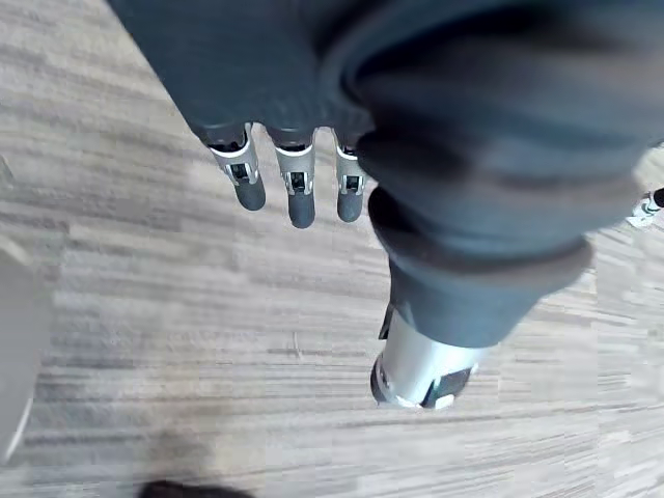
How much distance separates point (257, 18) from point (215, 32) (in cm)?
1.1

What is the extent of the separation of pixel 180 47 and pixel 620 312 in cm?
143.7

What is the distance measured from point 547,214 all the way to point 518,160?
0.047 ft

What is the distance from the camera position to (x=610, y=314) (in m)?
1.039

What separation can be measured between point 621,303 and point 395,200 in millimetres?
1397

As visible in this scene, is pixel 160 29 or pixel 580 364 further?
pixel 580 364

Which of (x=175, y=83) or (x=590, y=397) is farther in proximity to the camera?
(x=590, y=397)

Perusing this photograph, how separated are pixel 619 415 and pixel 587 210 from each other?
142.3cm

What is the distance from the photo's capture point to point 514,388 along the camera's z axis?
0.795 metres

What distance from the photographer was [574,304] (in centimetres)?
93.5

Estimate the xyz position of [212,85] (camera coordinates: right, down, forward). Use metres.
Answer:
(-0.032, -0.043, 0.078)

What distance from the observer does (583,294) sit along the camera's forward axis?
0.964m

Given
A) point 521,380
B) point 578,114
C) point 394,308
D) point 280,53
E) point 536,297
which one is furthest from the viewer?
point 521,380

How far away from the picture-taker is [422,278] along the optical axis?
0.087 meters

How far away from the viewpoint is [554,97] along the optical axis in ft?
0.144

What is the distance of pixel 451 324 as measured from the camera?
101 millimetres

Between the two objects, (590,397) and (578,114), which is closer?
(578,114)

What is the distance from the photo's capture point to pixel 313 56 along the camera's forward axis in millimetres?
65

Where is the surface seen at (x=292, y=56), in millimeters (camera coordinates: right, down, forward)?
(-10, -43, 66)

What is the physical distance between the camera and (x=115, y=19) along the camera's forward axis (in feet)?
1.454

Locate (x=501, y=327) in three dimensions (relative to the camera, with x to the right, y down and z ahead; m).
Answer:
(0.054, 0.023, 0.105)

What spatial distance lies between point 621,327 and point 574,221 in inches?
54.60

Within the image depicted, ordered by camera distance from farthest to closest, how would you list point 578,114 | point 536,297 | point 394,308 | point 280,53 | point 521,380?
1. point 521,380
2. point 394,308
3. point 536,297
4. point 280,53
5. point 578,114
